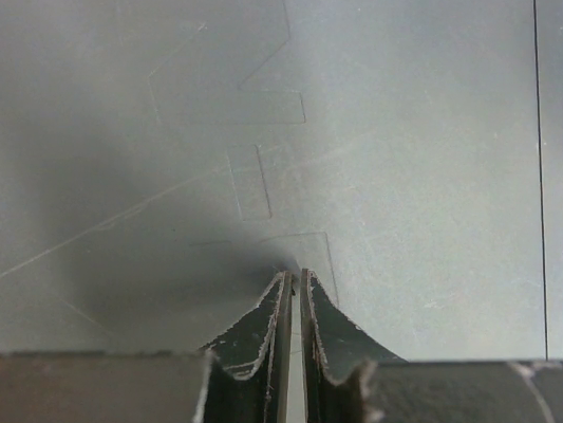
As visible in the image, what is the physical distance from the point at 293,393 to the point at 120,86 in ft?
0.42

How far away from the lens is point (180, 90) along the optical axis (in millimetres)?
134

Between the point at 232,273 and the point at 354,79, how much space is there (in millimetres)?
82

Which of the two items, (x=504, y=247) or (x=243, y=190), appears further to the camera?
(x=504, y=247)

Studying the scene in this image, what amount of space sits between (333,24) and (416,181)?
6.6 cm

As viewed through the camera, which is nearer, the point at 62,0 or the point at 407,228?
the point at 62,0

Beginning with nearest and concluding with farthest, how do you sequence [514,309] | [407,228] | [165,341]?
[165,341] → [407,228] → [514,309]

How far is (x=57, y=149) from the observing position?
127 millimetres

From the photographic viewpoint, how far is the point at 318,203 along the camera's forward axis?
153 millimetres

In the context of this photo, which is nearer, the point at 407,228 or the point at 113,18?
the point at 113,18

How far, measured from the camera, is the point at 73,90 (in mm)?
126

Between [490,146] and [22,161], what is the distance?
17.0 centimetres

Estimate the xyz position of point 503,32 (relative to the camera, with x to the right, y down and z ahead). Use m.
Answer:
(0.088, -0.071, 0.163)

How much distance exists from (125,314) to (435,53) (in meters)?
0.15

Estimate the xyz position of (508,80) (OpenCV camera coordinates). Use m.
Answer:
(0.093, -0.054, 0.167)

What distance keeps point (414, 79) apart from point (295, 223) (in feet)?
0.23

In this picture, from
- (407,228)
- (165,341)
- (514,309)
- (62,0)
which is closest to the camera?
(62,0)

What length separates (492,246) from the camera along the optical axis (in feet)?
0.58

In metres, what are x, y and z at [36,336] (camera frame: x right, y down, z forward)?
(-0.078, 0.040, 0.132)

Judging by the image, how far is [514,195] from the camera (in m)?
0.18

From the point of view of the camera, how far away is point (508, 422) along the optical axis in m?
0.03

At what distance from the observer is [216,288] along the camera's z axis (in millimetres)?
147

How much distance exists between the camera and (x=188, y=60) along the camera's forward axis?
134 mm
